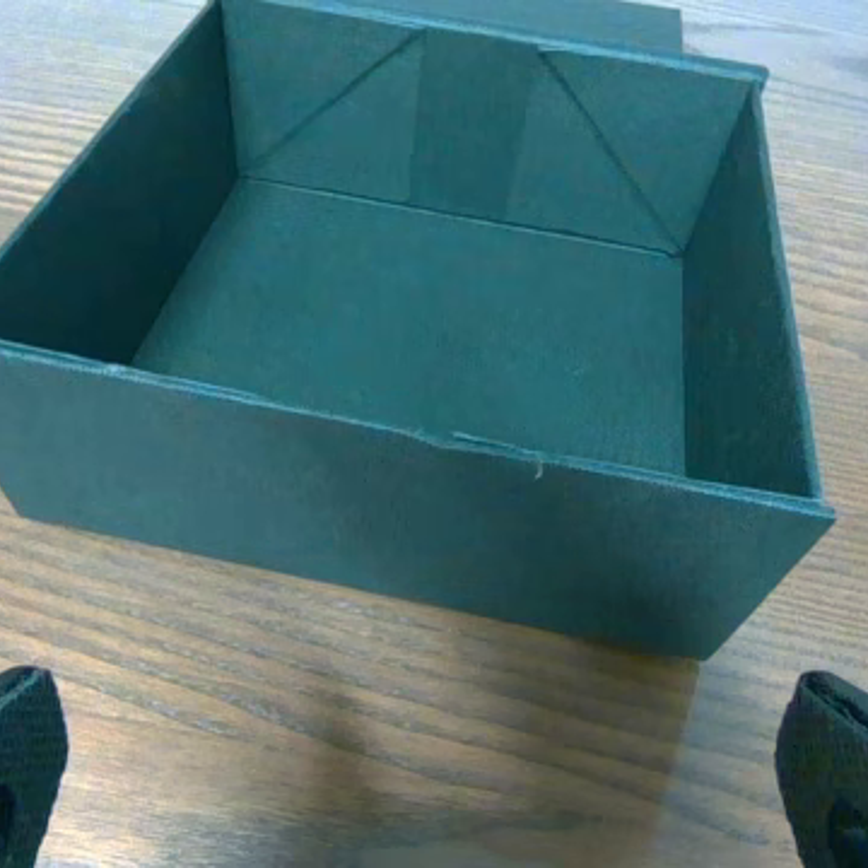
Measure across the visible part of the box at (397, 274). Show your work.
True span ≈ 19.3 cm
Edges: (44, 198), (798, 362)
Span in the image = √((798 - 44)² + (362 - 198)²) = 772 px
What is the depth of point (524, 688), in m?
0.21
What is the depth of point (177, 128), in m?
0.27
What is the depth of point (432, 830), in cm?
18.9
